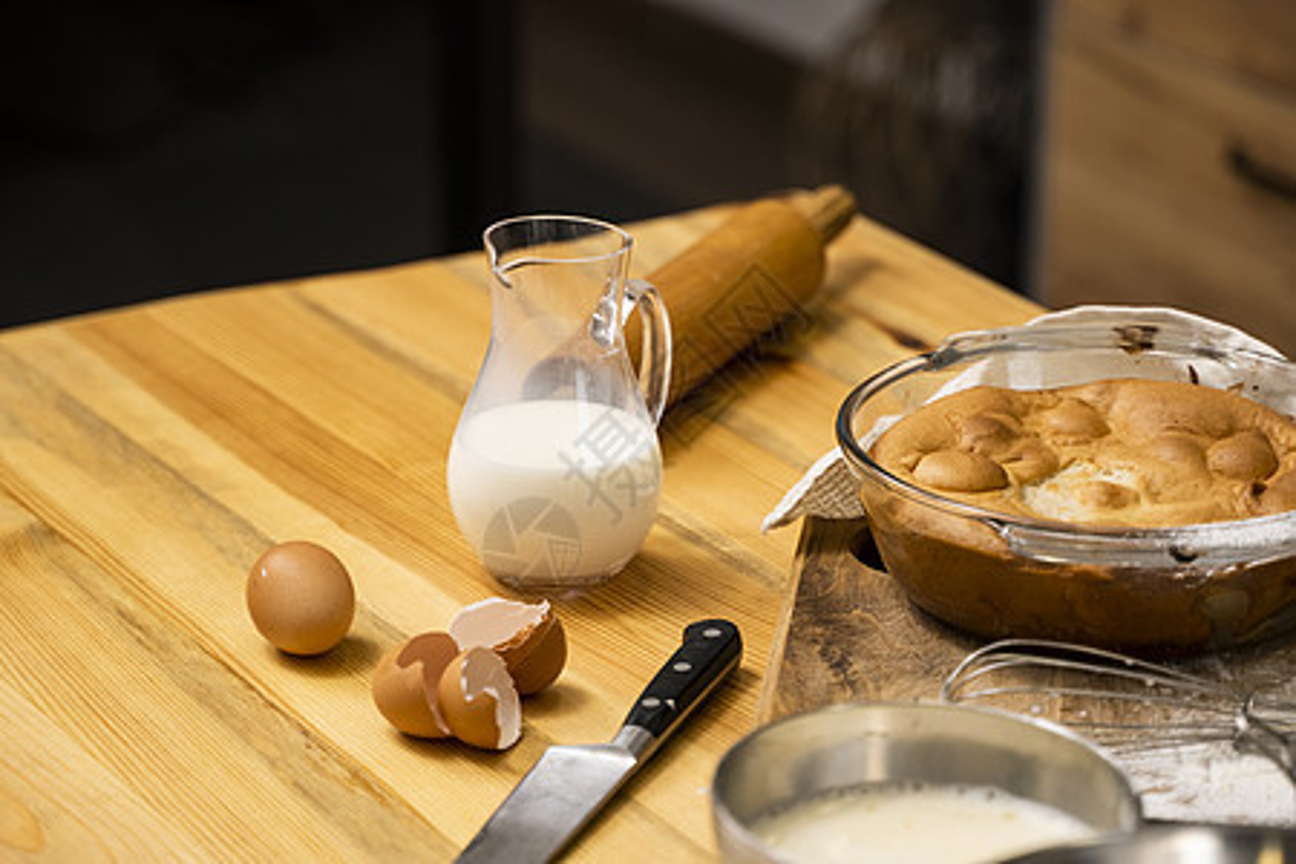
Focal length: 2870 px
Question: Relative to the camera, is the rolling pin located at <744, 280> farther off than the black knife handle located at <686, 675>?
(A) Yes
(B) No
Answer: A

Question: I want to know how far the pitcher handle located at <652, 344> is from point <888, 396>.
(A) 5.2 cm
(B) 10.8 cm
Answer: B

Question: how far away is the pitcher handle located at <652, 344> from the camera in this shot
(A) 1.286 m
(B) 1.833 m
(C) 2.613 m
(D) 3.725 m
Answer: A

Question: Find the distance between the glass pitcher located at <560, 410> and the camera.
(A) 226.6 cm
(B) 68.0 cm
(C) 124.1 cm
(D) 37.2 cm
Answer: C

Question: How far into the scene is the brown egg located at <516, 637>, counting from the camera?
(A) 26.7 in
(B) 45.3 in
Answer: B

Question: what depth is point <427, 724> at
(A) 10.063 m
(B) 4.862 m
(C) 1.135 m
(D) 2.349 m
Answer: C

